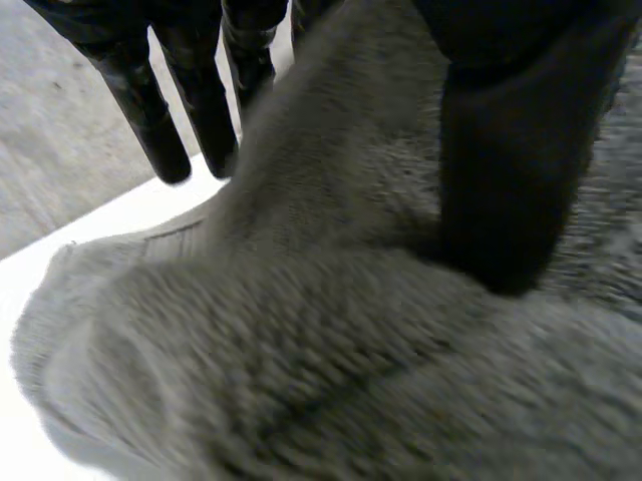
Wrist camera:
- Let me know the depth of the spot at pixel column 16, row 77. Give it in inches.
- 17.6 inches
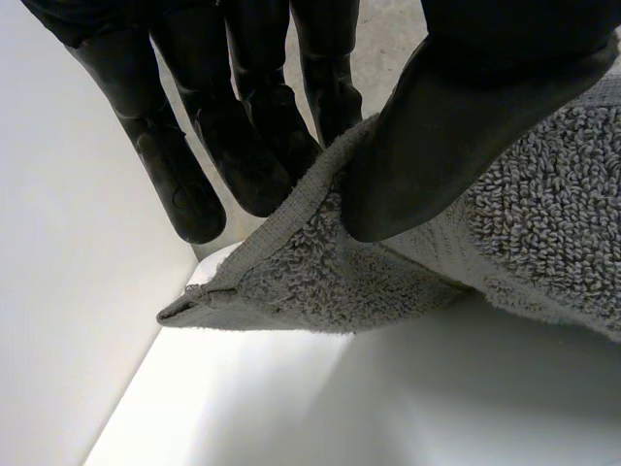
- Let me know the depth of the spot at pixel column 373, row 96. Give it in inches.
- 24.1 inches
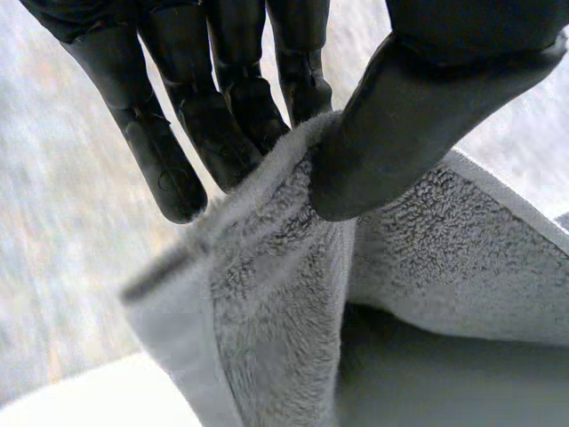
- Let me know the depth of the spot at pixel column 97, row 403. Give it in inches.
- 15.5 inches
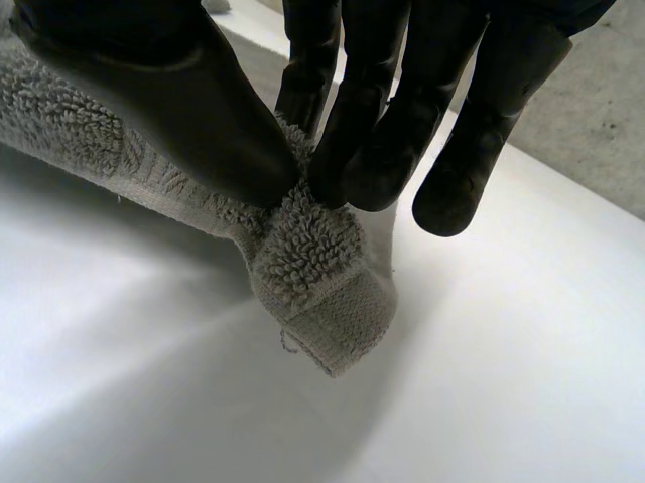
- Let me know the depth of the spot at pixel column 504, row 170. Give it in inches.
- 18.7 inches
